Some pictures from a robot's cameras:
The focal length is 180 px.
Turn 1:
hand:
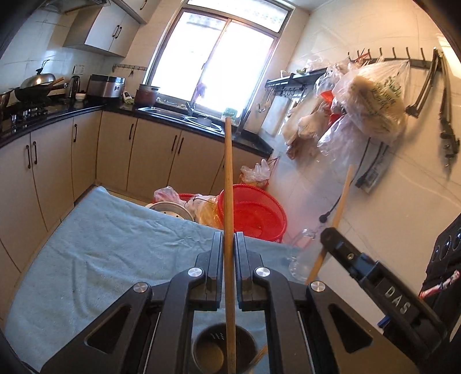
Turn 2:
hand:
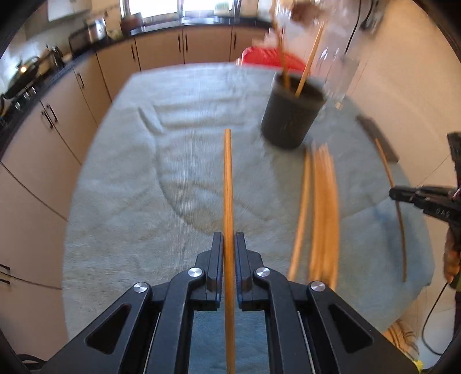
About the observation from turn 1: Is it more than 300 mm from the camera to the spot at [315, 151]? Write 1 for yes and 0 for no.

1

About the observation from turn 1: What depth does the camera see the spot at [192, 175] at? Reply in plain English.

The spot at [192, 175] appears at a camera distance of 1372 mm.

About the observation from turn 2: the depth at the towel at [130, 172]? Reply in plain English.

Along the camera's viewing axis, the towel at [130, 172] is 217 mm out.

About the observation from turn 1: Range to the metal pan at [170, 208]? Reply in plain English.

Relative to the camera, the metal pan at [170, 208] sits at a depth of 762 mm.

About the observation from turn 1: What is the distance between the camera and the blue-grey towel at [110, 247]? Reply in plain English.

From where the picture was taken, the blue-grey towel at [110, 247] is about 284 mm away.

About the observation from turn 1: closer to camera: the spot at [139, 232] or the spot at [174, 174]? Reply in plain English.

The nearer to the camera, of the spot at [139, 232] and the spot at [174, 174], is the spot at [139, 232].

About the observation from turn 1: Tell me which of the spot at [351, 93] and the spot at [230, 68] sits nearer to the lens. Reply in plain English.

Comparing how far the spot at [351, 93] and the spot at [230, 68] are from the camera, the nearer is the spot at [351, 93].

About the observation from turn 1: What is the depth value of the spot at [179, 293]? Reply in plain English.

From the lens, the spot at [179, 293] is about 63 mm away.

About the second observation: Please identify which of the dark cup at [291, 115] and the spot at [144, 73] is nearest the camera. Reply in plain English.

The nearer to the camera, of the dark cup at [291, 115] and the spot at [144, 73], is the dark cup at [291, 115].

